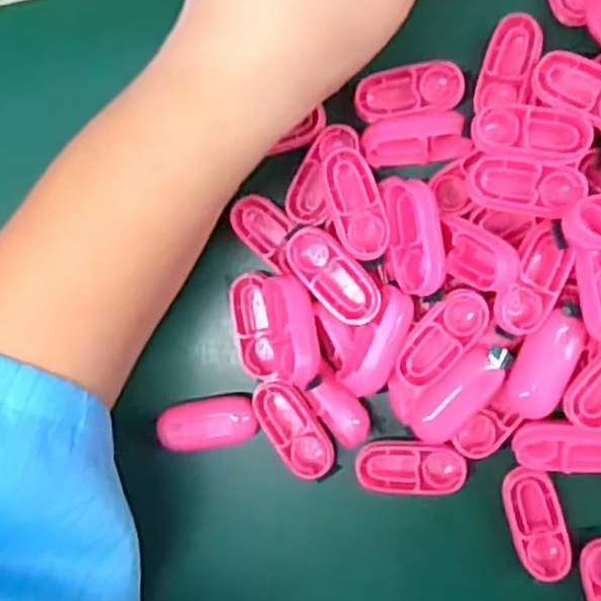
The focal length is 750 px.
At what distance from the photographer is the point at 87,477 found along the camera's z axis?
0.670 feet

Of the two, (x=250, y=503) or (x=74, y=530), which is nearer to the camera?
(x=74, y=530)

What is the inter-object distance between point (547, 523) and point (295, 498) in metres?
0.095

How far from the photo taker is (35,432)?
0.631ft

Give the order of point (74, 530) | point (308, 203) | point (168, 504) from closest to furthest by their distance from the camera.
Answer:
point (74, 530), point (308, 203), point (168, 504)

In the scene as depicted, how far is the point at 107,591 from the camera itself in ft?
0.717

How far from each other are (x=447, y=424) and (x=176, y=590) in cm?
11.9

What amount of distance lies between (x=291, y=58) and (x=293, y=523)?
0.582ft

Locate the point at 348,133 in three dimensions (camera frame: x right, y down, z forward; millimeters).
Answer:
(15, -53, 235)

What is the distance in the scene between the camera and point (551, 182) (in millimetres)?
218

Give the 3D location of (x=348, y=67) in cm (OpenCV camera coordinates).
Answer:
(1.2, -5.8, 18.3)

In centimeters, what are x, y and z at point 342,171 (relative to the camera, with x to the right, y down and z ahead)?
(1.3, -3.9, 22.5)

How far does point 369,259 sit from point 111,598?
124mm

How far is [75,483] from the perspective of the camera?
0.200 m

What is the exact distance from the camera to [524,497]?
233 millimetres

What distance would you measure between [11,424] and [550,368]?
0.488ft

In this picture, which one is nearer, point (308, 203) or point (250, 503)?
point (308, 203)

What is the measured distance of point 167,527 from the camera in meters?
0.276

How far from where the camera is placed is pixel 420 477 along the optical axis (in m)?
0.235

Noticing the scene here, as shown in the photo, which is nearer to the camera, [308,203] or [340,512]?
[308,203]

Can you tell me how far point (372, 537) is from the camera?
280 mm

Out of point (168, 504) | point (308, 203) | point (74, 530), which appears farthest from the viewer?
point (168, 504)

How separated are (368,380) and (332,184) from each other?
5.9cm
